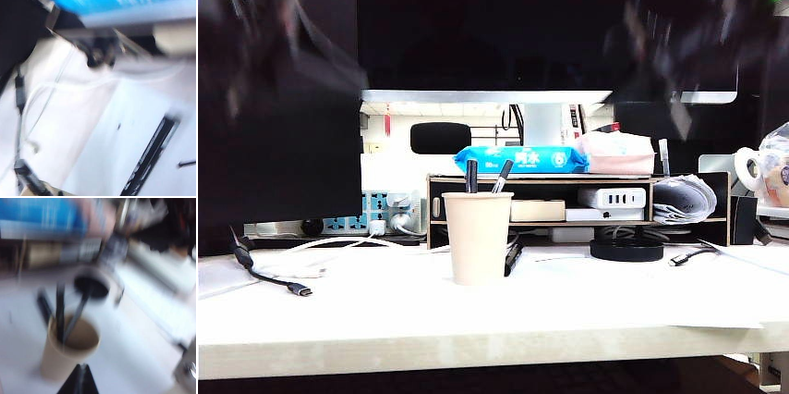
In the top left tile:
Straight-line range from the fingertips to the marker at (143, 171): 22 centimetres.
